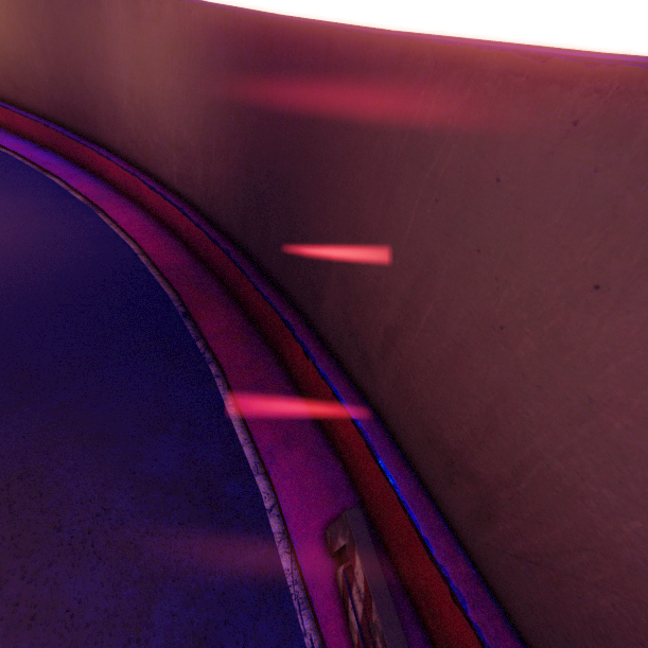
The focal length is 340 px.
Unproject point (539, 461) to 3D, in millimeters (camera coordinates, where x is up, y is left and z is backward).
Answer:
(-1752, -2737, -4373)

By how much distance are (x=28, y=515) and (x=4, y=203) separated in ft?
43.6

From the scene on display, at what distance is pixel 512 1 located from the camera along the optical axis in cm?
433

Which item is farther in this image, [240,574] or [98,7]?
[98,7]

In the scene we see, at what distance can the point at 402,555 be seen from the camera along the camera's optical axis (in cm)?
605

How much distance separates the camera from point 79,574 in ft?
17.2

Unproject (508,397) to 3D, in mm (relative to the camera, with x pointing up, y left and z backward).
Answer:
(-996, -2514, -4668)

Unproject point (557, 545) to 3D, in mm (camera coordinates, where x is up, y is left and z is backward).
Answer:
(-2736, -2880, -4263)

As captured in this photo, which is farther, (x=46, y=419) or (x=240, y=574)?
(x=46, y=419)

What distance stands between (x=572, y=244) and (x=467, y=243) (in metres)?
1.40

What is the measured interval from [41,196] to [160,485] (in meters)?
14.5

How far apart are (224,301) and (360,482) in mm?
7140

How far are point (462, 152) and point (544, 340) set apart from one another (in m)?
2.86

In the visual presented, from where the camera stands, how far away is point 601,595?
3.88 meters

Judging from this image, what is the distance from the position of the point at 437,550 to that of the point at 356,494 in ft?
6.78

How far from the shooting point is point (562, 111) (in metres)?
3.79

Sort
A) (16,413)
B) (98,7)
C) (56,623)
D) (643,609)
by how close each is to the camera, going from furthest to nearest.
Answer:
(98,7) > (16,413) > (56,623) > (643,609)

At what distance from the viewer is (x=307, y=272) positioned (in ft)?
29.5

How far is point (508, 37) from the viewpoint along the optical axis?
4.53m

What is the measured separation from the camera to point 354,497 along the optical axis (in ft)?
23.4

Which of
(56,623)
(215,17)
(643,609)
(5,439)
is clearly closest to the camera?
(643,609)

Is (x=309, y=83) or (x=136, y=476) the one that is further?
(x=309, y=83)

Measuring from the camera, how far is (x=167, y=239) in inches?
539
